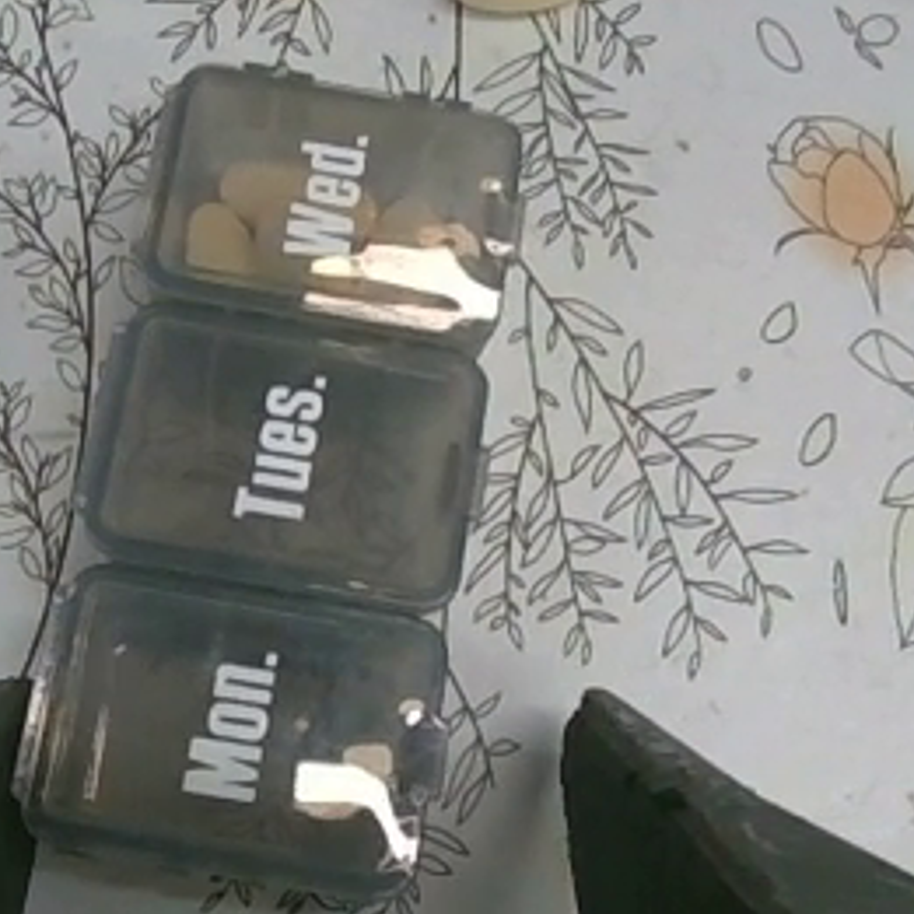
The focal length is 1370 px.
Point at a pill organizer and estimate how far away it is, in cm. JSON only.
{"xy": [218, 730], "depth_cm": 13.2}
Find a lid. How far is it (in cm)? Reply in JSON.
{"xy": [264, 449], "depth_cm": 13.9}
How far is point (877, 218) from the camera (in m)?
0.174
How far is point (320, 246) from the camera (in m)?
0.145
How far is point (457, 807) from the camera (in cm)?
15.4
